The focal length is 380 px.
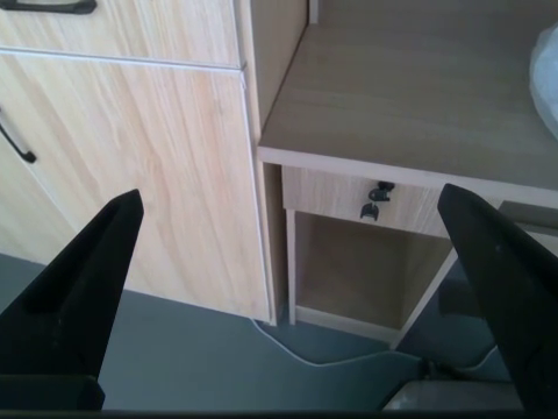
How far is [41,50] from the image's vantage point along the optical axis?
447mm

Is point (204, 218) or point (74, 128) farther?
point (204, 218)

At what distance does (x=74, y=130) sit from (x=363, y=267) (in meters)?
0.751

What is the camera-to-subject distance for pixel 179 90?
448 millimetres

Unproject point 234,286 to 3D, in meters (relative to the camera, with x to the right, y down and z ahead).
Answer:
(-0.103, 0.176, 0.849)

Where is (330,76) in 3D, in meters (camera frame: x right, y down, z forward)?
(0.077, -0.201, 0.580)

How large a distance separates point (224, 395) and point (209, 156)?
2.293 ft

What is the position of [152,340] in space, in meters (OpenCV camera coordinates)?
(-0.364, 0.377, 1.053)

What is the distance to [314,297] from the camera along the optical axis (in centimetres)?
95.8

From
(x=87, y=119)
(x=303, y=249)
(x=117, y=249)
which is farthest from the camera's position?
(x=303, y=249)

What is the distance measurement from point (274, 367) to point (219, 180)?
0.637 m

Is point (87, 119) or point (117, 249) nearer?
point (117, 249)

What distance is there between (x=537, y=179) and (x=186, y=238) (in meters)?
0.559

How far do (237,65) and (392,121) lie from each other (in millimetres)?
225

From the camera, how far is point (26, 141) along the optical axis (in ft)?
1.978

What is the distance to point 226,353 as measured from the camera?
102.3cm

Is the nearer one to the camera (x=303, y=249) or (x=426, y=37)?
(x=426, y=37)

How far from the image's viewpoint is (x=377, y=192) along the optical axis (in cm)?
50.3

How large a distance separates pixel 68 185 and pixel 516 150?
2.345 feet

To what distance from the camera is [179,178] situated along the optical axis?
0.583m

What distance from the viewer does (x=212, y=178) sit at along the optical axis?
56.5cm

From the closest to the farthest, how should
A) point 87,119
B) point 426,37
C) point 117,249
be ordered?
point 117,249 < point 87,119 < point 426,37

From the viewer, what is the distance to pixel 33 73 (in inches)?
18.94
